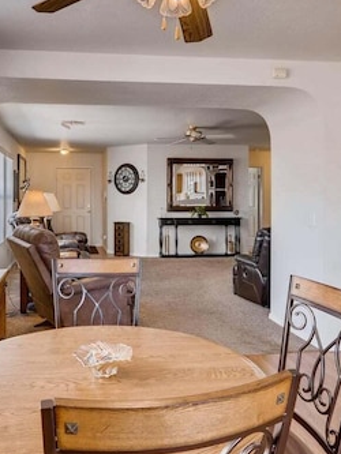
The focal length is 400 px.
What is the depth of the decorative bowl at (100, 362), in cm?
127.3
